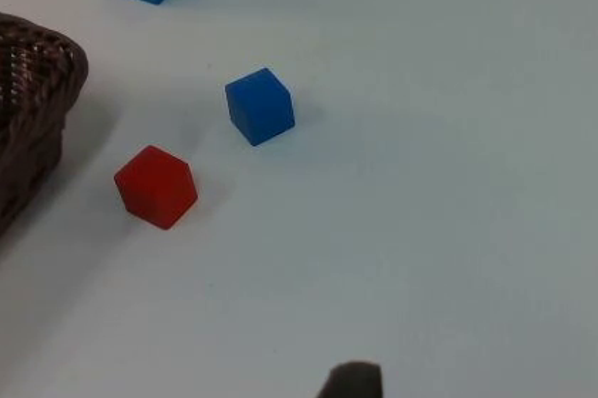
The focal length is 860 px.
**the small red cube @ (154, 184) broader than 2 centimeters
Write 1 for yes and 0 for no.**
1

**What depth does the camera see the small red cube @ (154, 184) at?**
46.3 centimeters

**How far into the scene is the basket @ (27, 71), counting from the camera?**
47.5 centimeters

